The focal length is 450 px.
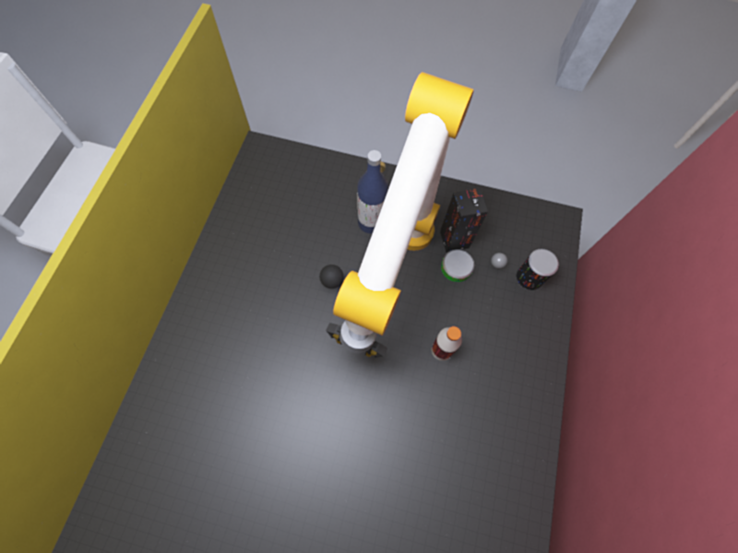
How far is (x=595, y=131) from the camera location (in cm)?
232.3

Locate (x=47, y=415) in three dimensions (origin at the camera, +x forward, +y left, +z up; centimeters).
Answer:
(85.5, 60.5, -26.1)

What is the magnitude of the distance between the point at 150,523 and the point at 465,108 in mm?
1066

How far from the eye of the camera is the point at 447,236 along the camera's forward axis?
48.09 inches

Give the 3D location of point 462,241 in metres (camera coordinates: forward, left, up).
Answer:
(1.223, -0.252, 0.093)

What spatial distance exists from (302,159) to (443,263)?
1.757 feet

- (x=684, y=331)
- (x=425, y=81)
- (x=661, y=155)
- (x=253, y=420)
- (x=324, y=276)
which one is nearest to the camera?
(x=425, y=81)

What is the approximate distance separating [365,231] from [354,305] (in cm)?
56.1

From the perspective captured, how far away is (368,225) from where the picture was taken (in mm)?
1243

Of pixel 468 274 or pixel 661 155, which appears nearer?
pixel 468 274

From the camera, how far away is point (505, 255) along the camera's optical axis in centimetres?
122.6

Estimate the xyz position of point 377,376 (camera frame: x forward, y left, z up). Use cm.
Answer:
(113.2, -2.2, -24.9)

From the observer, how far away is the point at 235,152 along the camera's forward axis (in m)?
1.36

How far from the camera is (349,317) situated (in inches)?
30.11

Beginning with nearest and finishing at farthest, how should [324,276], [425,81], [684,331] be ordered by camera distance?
[425,81] → [684,331] → [324,276]

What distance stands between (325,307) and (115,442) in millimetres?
582

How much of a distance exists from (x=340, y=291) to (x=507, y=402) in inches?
23.68

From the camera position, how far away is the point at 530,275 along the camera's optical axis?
1.16m

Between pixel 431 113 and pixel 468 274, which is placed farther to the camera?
pixel 468 274

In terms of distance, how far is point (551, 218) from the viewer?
1317mm

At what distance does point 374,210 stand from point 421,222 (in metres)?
0.12

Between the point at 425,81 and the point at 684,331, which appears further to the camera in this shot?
the point at 684,331

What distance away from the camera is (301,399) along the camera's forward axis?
1.11m
